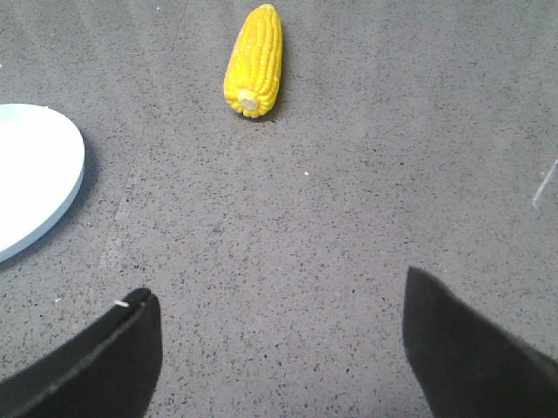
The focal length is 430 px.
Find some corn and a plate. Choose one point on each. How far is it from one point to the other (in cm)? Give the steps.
Corn: pixel (250, 86), depth ≈ 39.0 cm
Plate: pixel (41, 143), depth ≈ 39.9 cm
Difference in the image plane ≈ 20.0 cm
Depth difference = 39.9 − 39.0 = 0.9 cm
Distance = √(difference in the image plane² + depth difference²) = √(20.0² + 0.9²) = 20.0 cm
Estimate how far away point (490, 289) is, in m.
0.30
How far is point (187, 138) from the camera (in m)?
0.41
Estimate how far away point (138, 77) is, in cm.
46.7
